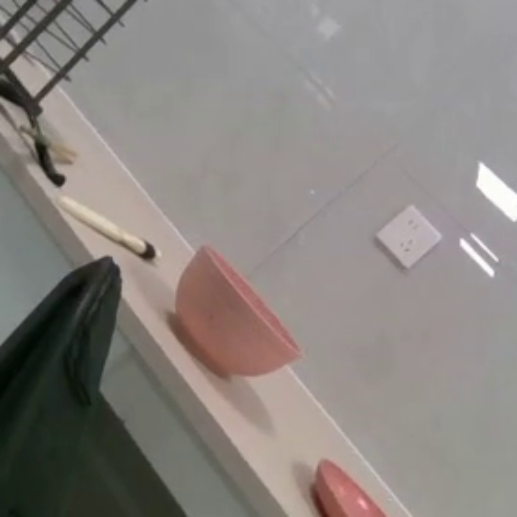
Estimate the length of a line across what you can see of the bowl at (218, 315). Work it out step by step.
Actual span ≈ 12.8 cm
Opposite edges: (181, 272), (267, 374)
Span in the image = √((267 - 181)² + (374 - 272)²) = 133 px
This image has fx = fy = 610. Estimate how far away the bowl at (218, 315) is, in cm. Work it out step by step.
Distance from the camera = focal length × actual span / span in the image = 610 × 12.8 / 133 = 58.7 cm
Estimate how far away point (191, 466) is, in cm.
47.3
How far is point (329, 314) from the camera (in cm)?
110.3
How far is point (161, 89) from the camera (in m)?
1.286
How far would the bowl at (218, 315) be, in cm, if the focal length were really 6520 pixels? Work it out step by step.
Distance from the camera = focal length × actual span / span in the image = 6520 × 12.8 / 133 = 627.5 cm
